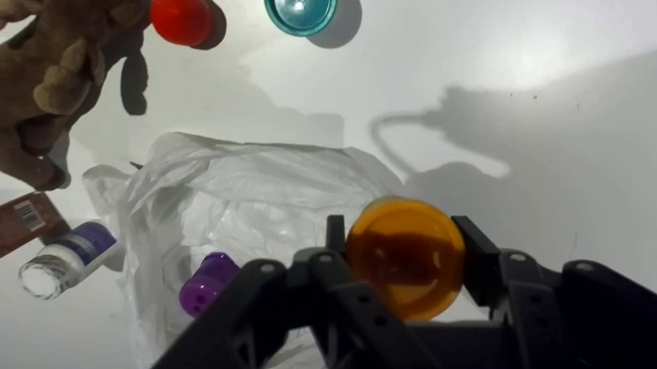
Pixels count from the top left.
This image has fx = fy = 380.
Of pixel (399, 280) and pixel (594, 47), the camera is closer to pixel (399, 280).
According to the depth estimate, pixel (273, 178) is 313 millimeters from the camera.
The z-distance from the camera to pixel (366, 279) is 151 millimeters.
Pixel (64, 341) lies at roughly 487 millimeters from the camera.
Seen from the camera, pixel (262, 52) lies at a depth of 324 millimeters.
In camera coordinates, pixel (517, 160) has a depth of 335 millimeters.
